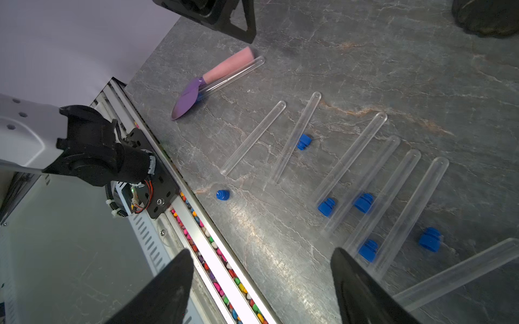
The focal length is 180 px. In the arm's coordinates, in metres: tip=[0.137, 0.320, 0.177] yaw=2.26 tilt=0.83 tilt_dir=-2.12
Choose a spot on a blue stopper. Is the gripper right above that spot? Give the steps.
Blue stopper: pixel (429, 240)
Going straight down, the gripper lands at: (303, 236)
Gap right in the image ≈ 0.132 m
Gap up in the image ≈ 0.001 m
Image right, in the arm's axes = (cos(yaw), sin(yaw)) = (cos(2.26), sin(2.26)) = (-0.636, 0.772)
Image up, in the arm's axes = (-sin(yaw), cos(yaw)) = (-0.772, -0.636)
Move = gap right × image right + gap up × image up = 0.132 × (-0.636, 0.772) + 0.001 × (-0.772, -0.636) = (-0.085, 0.101) m
Target = tip + move = (0.137, 0.320) + (-0.085, 0.101) = (0.052, 0.421) m
Distance to move = √((-0.085)² + 0.101²) = 0.132 m
Lined up (within 0.02 m)? 0.132 ≥ 0.02, so no
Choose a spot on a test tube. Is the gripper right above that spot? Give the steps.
Test tube: pixel (242, 150)
Going straight down, the gripper lands at: (303, 236)
Gap right in the image ≈ -0.091 m
Gap up in the image ≈ 0.122 m
Image right, in the arm's axes = (cos(yaw), sin(yaw)) = (cos(2.26), sin(2.26)) = (-0.636, 0.772)
Image up, in the arm's axes = (-sin(yaw), cos(yaw)) = (-0.772, -0.636)
Move = gap right × image right + gap up × image up = -0.091 × (-0.636, 0.772) + 0.122 × (-0.772, -0.636) = (-0.036, -0.148) m
Target = tip + move = (0.137, 0.320) + (-0.036, -0.148) = (0.101, 0.172) m
Distance to move = √((-0.036)² + (-0.148)²) = 0.152 m
Lined up (within 0.02 m)? 0.152 ≥ 0.02, so no
